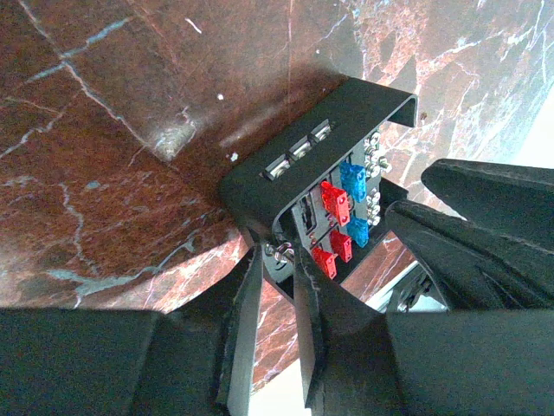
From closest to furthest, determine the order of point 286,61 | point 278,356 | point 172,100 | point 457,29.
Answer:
1. point 172,100
2. point 286,61
3. point 457,29
4. point 278,356

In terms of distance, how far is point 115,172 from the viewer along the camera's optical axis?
0.336 feet

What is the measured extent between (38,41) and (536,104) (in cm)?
56.9

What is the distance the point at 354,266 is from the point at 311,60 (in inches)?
4.25

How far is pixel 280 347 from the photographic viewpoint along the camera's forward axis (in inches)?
9.86

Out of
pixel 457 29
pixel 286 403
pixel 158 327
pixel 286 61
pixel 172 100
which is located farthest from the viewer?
pixel 286 403

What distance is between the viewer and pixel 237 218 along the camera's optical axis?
13.4cm

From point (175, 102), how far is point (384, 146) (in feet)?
0.481

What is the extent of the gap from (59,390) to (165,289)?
0.115 meters

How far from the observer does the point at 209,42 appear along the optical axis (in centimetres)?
10.4

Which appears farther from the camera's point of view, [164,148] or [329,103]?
[329,103]

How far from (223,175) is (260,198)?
2.2 centimetres

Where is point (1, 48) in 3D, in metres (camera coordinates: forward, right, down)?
(0.073, -0.060, -0.034)

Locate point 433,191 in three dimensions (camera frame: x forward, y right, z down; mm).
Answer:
(129, 59, -7)

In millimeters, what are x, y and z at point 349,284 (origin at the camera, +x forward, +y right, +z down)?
(286, 60, 64)

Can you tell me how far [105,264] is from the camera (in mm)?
115

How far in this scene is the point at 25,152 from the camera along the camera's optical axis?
84mm

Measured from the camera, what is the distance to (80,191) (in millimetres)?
98

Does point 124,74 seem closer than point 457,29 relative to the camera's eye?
Yes

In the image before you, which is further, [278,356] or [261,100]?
[278,356]

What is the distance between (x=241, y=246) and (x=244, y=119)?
0.204 ft

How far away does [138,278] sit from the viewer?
0.420 ft

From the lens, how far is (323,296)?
8.5 centimetres
